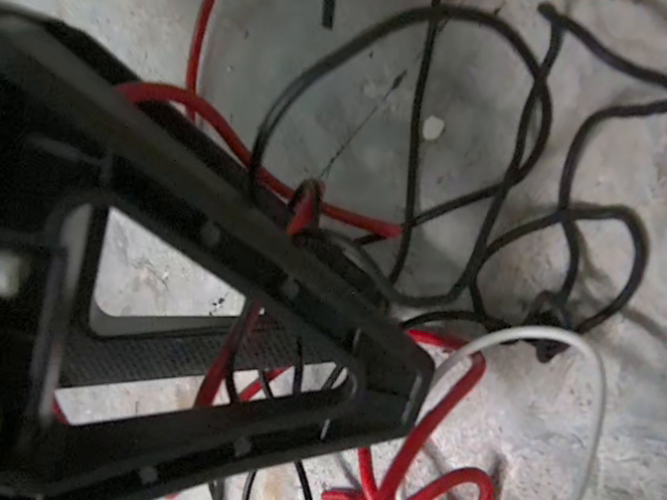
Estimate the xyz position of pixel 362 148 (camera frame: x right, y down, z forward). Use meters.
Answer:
(0.007, -0.020, 0.161)

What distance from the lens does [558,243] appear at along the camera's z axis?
5.06 inches

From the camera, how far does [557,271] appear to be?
128mm

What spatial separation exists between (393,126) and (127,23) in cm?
11.1

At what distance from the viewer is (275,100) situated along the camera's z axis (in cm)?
18.1

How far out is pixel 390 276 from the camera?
0.152m

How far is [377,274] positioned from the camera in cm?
15.4

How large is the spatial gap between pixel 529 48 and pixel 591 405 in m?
0.064

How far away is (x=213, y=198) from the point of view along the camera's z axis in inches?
3.67

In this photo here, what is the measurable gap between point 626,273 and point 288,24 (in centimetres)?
10.3

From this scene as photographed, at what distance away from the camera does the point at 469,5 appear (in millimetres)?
146

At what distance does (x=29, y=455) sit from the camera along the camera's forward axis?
3.71 inches

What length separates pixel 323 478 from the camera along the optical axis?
0.161 metres

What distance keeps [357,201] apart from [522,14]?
0.162 feet

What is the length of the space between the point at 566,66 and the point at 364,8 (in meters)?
0.052

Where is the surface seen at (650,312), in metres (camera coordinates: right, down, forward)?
(0.055, 0.011, 0.116)

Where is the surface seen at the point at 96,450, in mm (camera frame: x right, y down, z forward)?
(-35, 29, 100)
